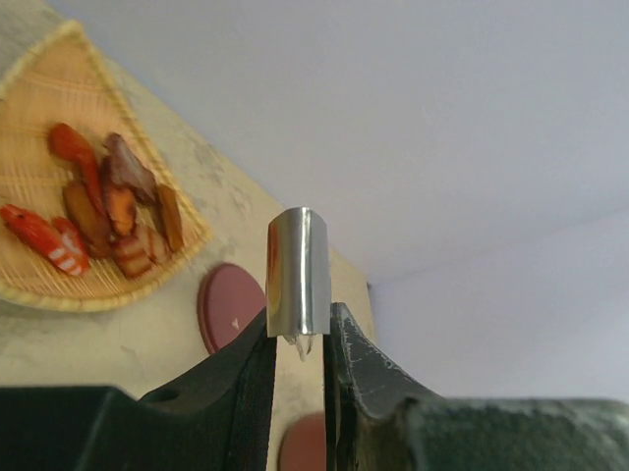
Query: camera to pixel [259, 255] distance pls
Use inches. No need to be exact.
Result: Roughly 25 in from the viewpoint.
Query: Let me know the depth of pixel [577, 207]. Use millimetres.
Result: Depth: 886 mm.
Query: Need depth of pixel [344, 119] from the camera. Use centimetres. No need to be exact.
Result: Estimated at 60 cm.
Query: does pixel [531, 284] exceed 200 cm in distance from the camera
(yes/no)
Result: No.
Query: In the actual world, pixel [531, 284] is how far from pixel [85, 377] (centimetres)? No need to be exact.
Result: I get 91 cm.
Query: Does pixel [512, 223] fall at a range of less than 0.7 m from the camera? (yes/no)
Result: No.
